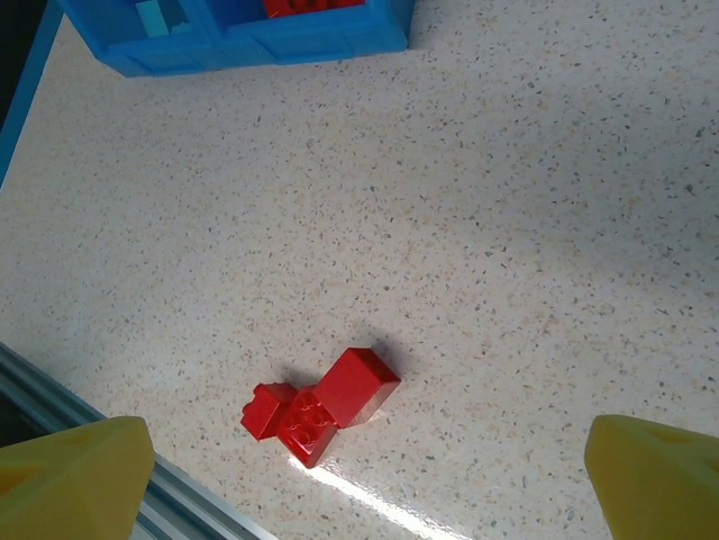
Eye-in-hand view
Query: From the wrist camera, does the shallow blue plastic tray located at x=233, y=34 show up left or right of the gripper?
Result: left
Query: The shallow blue plastic tray located at x=233, y=34: how far in front of the fingers, along the direction the hand points? A rough figure will do.
Result: about 311 mm
Query: Check the wrist cam and decide if the hand goes up or down to aim at the shallow blue plastic tray located at x=233, y=34.
Result: up
